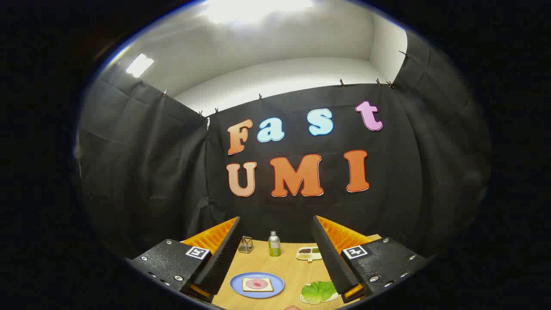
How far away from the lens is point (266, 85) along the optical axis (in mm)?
1983

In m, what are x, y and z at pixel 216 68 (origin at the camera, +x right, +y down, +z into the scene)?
(-1.282, -2.150, 2.062)

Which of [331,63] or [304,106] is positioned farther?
[331,63]

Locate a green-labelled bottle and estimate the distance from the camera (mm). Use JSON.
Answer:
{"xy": [273, 243], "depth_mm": 605}

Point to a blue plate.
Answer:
(237, 284)

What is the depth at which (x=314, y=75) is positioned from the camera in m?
1.841

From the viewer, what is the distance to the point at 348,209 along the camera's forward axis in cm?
80.5

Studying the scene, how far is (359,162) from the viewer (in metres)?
0.850

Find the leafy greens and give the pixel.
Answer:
(317, 290)

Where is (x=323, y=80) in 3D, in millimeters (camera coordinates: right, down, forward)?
(682, -1434, 1785)

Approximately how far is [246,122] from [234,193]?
0.727 m

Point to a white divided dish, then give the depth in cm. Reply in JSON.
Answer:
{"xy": [308, 253], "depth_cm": 60.0}

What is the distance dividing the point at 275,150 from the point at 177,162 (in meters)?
0.850

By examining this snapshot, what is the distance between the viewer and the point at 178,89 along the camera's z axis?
228.0 centimetres

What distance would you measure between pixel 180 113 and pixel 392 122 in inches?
73.89

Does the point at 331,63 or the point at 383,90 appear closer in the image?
the point at 383,90

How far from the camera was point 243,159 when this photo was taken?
114.7 cm

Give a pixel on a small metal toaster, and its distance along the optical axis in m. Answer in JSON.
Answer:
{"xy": [246, 244], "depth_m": 0.667}

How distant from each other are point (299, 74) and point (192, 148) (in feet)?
6.698

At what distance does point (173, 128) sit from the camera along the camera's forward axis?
0.961 m

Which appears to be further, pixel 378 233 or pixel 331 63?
pixel 331 63

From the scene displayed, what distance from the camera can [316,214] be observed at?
0.864 metres
